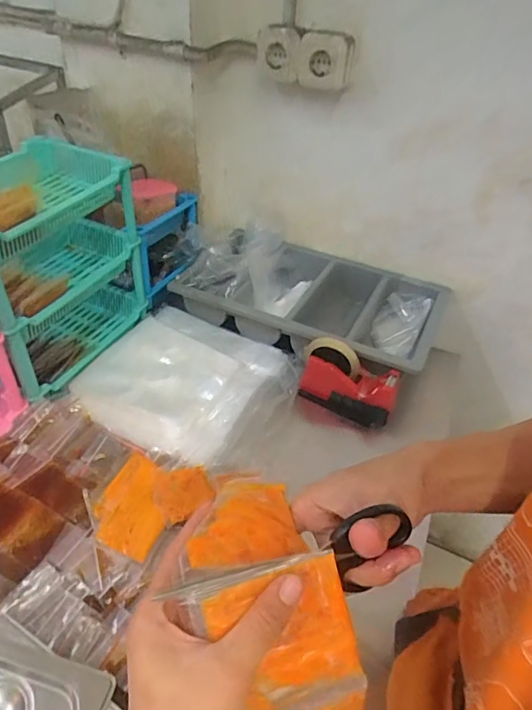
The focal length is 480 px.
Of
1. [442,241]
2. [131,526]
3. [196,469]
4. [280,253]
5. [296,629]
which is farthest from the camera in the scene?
[280,253]

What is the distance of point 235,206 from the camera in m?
1.01

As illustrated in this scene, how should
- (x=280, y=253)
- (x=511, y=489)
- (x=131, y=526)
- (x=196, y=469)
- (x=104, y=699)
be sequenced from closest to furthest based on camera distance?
(x=511, y=489)
(x=104, y=699)
(x=131, y=526)
(x=196, y=469)
(x=280, y=253)

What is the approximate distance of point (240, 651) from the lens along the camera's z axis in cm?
23.9

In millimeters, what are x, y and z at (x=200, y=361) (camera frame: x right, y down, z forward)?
(-116, 12, 837)

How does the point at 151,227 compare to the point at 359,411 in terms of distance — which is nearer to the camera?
the point at 359,411

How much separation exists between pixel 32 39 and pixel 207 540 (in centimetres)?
110.4

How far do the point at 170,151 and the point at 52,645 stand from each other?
2.792 feet

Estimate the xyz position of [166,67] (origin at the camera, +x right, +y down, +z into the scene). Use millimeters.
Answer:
(-165, -478, 792)

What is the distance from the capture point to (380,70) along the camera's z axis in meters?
0.79

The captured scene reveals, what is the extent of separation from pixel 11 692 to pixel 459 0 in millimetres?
1025

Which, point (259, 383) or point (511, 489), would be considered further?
point (259, 383)

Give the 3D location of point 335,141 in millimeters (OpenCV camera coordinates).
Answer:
(129, -397, 885)

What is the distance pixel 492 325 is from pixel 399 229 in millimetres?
267

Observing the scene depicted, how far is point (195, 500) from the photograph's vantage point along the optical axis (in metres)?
0.64

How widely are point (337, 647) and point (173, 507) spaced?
1.301ft

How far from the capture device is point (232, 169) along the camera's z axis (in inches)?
37.80

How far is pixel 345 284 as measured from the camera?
3.154ft

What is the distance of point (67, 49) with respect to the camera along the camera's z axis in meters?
0.87

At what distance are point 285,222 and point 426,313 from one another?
34.6 cm

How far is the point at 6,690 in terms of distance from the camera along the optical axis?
42.2cm

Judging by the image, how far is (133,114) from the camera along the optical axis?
0.88 metres

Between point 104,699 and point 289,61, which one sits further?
point 289,61
